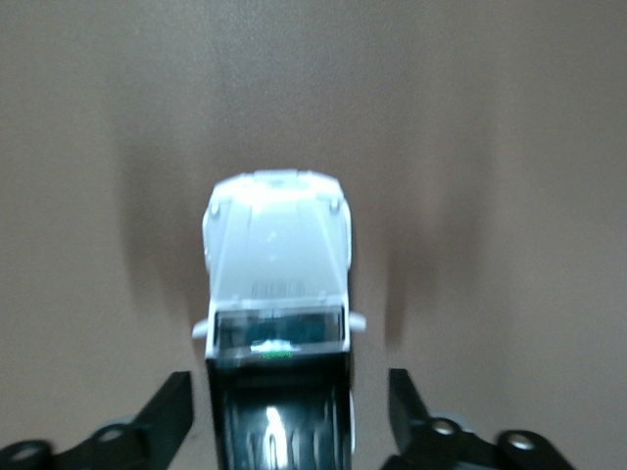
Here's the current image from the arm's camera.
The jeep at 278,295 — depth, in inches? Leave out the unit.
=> 5.1
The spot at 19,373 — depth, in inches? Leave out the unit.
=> 6.4
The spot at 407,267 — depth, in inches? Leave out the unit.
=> 6.3
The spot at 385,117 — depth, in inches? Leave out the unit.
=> 5.8
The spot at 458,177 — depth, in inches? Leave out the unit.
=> 6.1
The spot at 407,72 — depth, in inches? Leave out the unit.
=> 5.7
